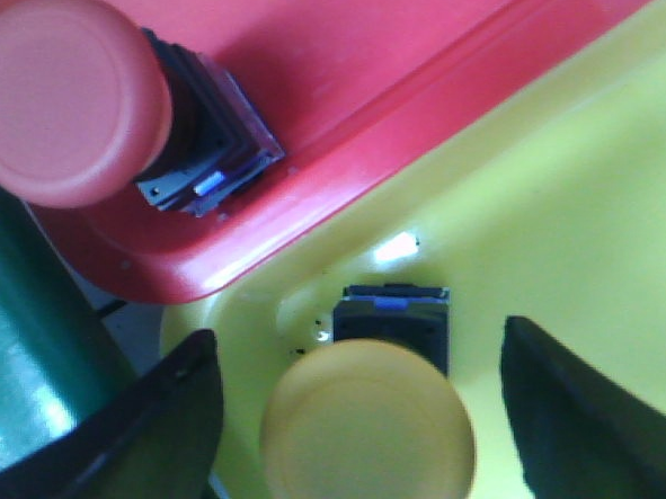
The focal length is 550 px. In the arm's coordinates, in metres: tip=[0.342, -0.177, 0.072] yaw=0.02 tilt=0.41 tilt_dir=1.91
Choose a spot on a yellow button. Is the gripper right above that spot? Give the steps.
Yellow button: pixel (369, 422)
Going straight down, the gripper lands at: (369, 367)
Offset right in the image ≈ 0.002 m
Offset up in the image ≈ -0.004 m
Image right, in the arm's axes = (cos(yaw), sin(yaw)) = (cos(0.02), sin(0.02)) = (1.000, 0.020)
Image up, in the arm's axes = (-sin(yaw), cos(yaw)) = (-0.020, 1.000)
Move = offset right × image right + offset up × image up = 0.002 × (1.000, 0.020) + (-0.004) × (-0.020, 1.000) = (0.002, -0.004) m
Goal = tip + move = (0.342, -0.177) + (0.002, -0.004) = (0.344, -0.181) m
Length of the move = √(0.002² + (-0.004)²) = 0.004 m
Lined up (within 0.02 m)? 0.004 < 0.02, so yes
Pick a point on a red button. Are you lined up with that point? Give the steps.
Red button: pixel (77, 98)
Going straight down, the gripper lands at: (369, 367)
Offset right in the image ≈ -0.047 m
Offset up in the image ≈ 0.053 m
Image right, in the arm's axes = (cos(yaw), sin(yaw)) = (cos(0.02), sin(0.02)) = (1.000, 0.020)
Image up, in the arm's axes = (-sin(yaw), cos(yaw)) = (-0.020, 1.000)
Move = offset right × image right + offset up × image up = -0.047 × (1.000, 0.020) + 0.053 × (-0.020, 1.000) = (-0.048, 0.052) m
Goal = tip + move = (0.342, -0.177) + (-0.048, 0.052) = (0.294, -0.125) m
Length of the move = √((-0.048)² + 0.052²) = 0.071 m
Lined up (within 0.02 m)? 0.071 ≥ 0.02, so no
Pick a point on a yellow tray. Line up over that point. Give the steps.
Yellow tray: pixel (584, 207)
Going straight down, the gripper lands at: (369, 367)
Offset right in the image ≈ 0.057 m
Offset up in the image ≈ 0.034 m
Image right, in the arm's axes = (cos(yaw), sin(yaw)) = (cos(0.02), sin(0.02)) = (1.000, 0.020)
Image up, in the arm's axes = (-sin(yaw), cos(yaw)) = (-0.020, 1.000)
Move = offset right × image right + offset up × image up = 0.057 × (1.000, 0.020) + 0.034 × (-0.020, 1.000) = (0.056, 0.035) m
Goal = tip + move = (0.342, -0.177) + (0.056, 0.035) = (0.398, -0.142) m
Length of the move = √(0.056² + 0.035²) = 0.066 m
Already lined up (within 0.02 m)? 0.066 ≥ 0.02, so no
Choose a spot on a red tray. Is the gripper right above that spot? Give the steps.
Red tray: pixel (370, 60)
Going straight down, the gripper lands at: (369, 367)
Offset right in the image ≈ -0.004 m
Offset up in the image ≈ 0.080 m
Image right, in the arm's axes = (cos(yaw), sin(yaw)) = (cos(0.02), sin(0.02)) = (1.000, 0.020)
Image up, in the arm's axes = (-sin(yaw), cos(yaw)) = (-0.020, 1.000)
Move = offset right × image right + offset up × image up = -0.004 × (1.000, 0.020) + 0.080 × (-0.020, 1.000) = (-0.006, 0.080) m
Goal = tip + move = (0.342, -0.177) + (-0.006, 0.080) = (0.336, -0.097) m
Length of the move = √((-0.006)² + 0.080²) = 0.080 m
Lined up (within 0.02 m)? 0.080 ≥ 0.02, so no
